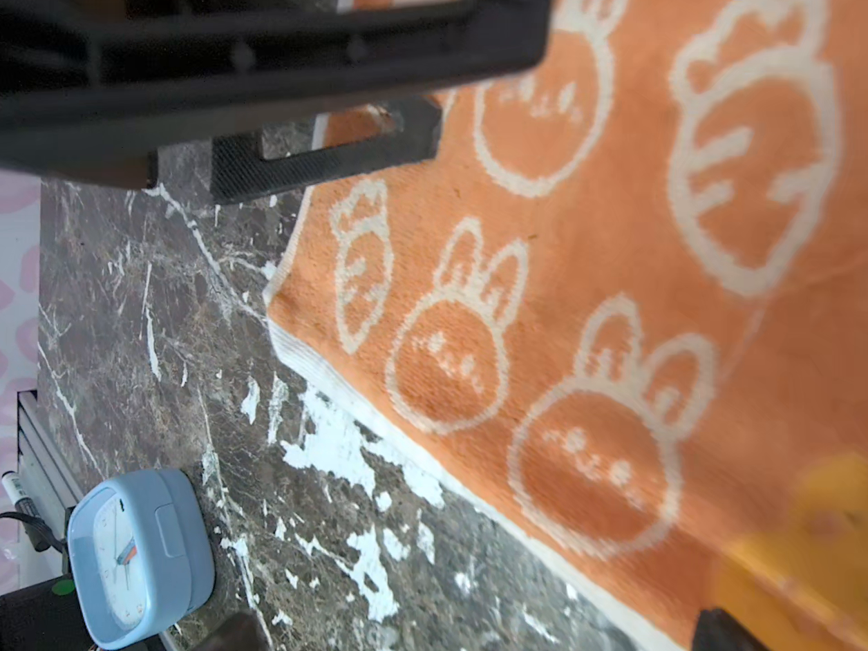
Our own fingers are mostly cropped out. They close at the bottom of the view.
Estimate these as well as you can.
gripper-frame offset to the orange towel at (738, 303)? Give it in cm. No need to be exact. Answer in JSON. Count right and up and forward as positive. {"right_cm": 7, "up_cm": 5, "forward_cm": 5}
